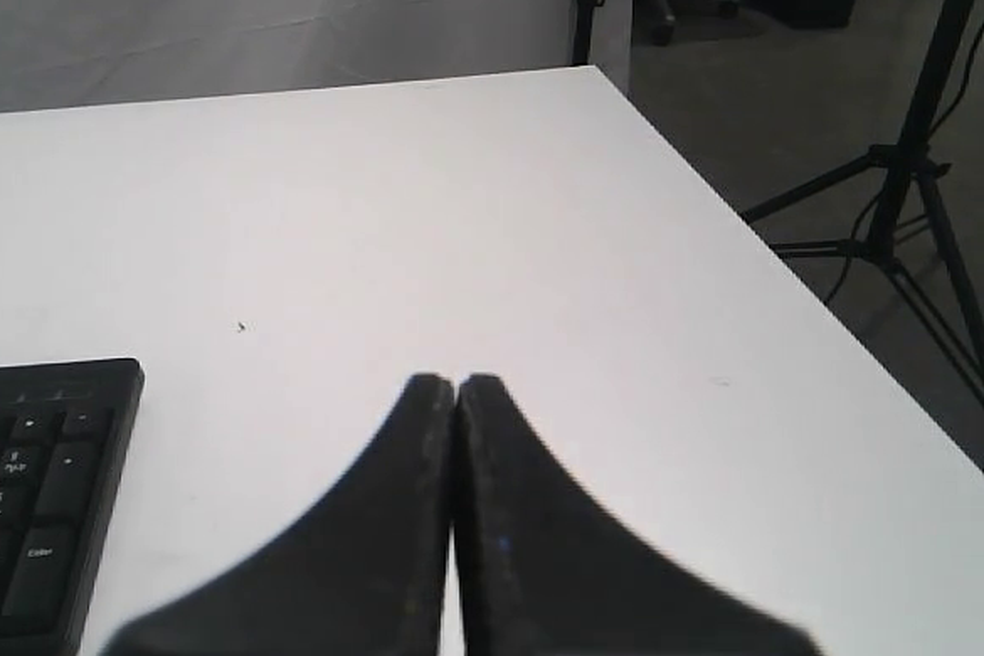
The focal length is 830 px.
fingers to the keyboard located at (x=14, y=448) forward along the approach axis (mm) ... 166
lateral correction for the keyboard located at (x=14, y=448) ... left
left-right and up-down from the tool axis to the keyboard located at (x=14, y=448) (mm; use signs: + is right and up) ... (-159, -106)
